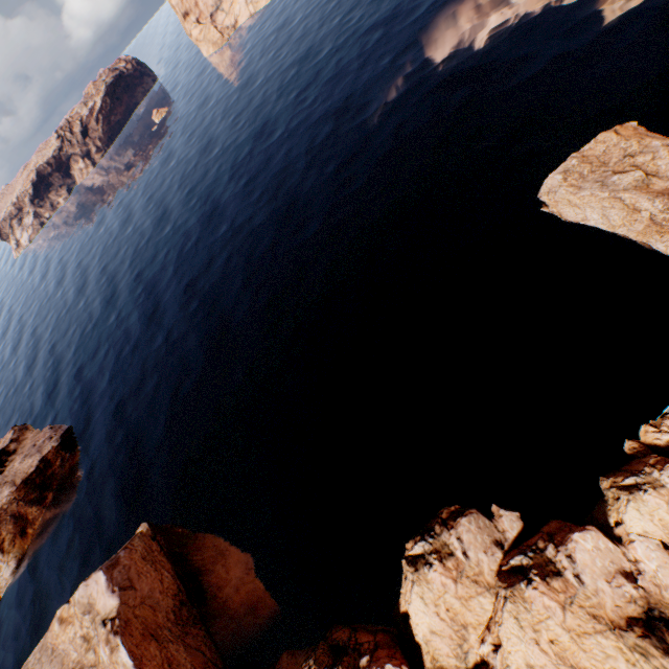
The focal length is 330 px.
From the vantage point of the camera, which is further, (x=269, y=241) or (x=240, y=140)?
(x=240, y=140)

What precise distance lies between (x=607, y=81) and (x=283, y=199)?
36.0 metres

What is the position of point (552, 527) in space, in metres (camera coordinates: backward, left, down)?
(-17.39, -11.33, 10.03)

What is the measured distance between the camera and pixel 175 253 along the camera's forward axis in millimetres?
59469

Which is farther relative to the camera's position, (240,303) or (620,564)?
(240,303)

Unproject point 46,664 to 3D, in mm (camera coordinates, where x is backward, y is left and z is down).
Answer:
(-23828, 20515, 23493)

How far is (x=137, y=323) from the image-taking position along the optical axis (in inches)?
2183

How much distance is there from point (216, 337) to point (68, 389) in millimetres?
37411

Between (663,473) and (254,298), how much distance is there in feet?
123

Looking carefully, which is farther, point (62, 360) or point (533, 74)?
point (62, 360)

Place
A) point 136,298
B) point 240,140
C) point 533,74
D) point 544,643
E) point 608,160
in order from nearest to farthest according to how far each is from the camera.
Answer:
point 544,643, point 608,160, point 533,74, point 136,298, point 240,140

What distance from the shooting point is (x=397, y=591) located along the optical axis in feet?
67.8

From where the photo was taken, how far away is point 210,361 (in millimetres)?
40594

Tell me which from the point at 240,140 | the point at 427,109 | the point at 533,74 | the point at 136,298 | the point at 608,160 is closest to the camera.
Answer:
the point at 608,160

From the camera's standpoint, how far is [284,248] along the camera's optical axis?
42469 millimetres

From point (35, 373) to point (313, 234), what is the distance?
71.5m

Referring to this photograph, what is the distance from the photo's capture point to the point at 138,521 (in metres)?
35.4

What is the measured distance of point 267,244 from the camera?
45000mm

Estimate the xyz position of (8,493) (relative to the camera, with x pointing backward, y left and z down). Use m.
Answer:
(-44.72, 43.53, 21.31)

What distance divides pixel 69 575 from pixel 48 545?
7794mm

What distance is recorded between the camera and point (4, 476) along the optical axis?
48031 mm

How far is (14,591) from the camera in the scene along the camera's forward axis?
41875 mm

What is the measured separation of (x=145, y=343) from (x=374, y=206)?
1551 inches
